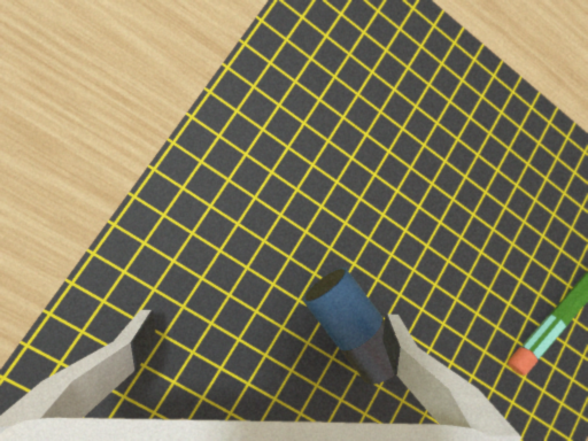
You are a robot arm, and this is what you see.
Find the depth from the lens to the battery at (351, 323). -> about 172 mm
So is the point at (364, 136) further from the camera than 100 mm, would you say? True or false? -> true
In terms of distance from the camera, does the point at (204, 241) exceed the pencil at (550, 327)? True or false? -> false
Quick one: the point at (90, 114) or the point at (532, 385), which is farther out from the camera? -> the point at (532, 385)
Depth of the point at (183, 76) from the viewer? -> about 186 mm
